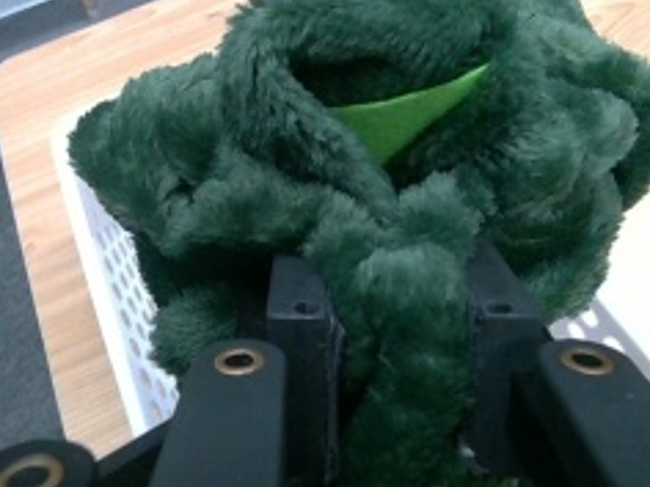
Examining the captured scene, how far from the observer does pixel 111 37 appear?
0.428 m

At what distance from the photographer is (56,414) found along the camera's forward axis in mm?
929

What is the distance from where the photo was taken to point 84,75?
411 millimetres

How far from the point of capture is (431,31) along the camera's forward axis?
0.074 metres

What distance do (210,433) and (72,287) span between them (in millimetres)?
298

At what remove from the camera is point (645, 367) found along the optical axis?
0.207m

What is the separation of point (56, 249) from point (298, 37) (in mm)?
307

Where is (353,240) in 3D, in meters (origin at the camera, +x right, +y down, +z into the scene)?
(0.004, 0.000, 0.079)

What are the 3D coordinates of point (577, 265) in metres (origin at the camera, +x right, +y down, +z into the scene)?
(0.042, 0.004, 0.100)

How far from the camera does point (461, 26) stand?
2.93 inches

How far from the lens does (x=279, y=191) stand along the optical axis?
0.080 meters

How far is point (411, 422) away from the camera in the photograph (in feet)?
0.247

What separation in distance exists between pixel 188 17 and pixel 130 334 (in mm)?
276

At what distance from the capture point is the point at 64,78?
41.1cm

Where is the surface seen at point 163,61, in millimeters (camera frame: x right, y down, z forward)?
(-111, -126, 409)

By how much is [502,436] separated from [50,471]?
0.053 m
